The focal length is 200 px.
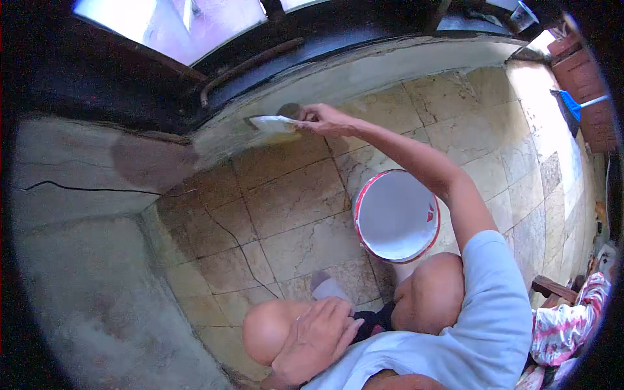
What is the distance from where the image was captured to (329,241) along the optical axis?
1.860 feet

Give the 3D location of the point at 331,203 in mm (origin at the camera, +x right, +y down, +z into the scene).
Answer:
(38, 22, 563)

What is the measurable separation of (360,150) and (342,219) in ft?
0.66

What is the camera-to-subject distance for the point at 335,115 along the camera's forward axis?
1.151 ft

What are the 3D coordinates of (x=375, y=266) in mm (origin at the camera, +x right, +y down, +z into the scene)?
(173, 211, 553)

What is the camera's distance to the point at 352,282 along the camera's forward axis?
0.56 m

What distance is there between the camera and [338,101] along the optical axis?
1.612 feet

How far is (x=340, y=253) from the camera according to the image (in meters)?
0.56

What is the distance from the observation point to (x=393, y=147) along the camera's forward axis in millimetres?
318

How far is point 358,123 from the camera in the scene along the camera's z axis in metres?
0.34

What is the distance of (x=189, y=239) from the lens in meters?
0.60

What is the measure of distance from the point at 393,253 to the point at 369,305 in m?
0.29

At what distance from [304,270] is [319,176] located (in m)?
0.28

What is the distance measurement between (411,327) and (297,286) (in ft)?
1.43

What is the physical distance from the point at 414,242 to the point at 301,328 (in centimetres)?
32.4

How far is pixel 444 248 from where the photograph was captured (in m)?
0.36

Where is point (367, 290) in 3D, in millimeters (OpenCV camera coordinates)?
(153, 290, 551)
